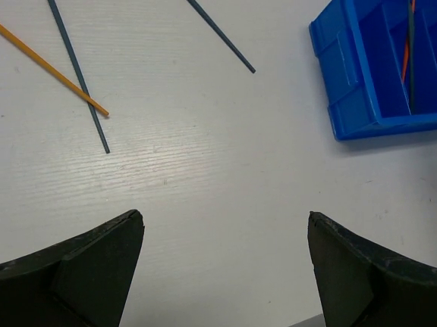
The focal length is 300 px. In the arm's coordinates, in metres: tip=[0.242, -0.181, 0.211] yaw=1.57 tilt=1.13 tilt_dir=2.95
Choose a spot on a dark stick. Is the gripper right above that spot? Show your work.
Dark stick: pixel (78, 74)
Where the gripper would land: (163, 234)
Offset right in the image ≈ -0.102 m
Offset up in the image ≈ 0.170 m
Image right, in the arm's axes = (cos(yaw), sin(yaw)) = (cos(1.57), sin(1.57)) = (0.001, 1.000)
Image up, in the arm's axes = (-sin(yaw), cos(yaw)) = (-1.000, 0.001)
Move = offset right * image right + offset up * image up = -0.102 * (0.001, 1.000) + 0.170 * (-1.000, 0.001) = (-0.170, -0.102) m
Goal = tip + move = (0.242, -0.181) + (-0.170, -0.102) = (0.072, -0.283) m
Length of the move = sqrt((-0.170)^2 + (-0.102)^2) = 0.198 m
Lined up (within 0.02 m)? 0.198 >= 0.02, so no
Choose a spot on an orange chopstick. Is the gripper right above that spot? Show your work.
Orange chopstick: pixel (55, 72)
Where the gripper would land: (163, 234)
Offset right in the image ≈ -0.123 m
Offset up in the image ≈ 0.167 m
Image right, in the arm's axes = (cos(yaw), sin(yaw)) = (cos(1.57), sin(1.57)) = (0.001, 1.000)
Image up, in the arm's axes = (-sin(yaw), cos(yaw)) = (-1.000, 0.001)
Move = offset right * image right + offset up * image up = -0.123 * (0.001, 1.000) + 0.167 * (-1.000, 0.001) = (-0.167, -0.123) m
Goal = tip + move = (0.242, -0.181) + (-0.167, -0.123) = (0.075, -0.304) m
Length of the move = sqrt((-0.167)^2 + (-0.123)^2) = 0.207 m
Lined up (within 0.02 m)? 0.207 >= 0.02, so no
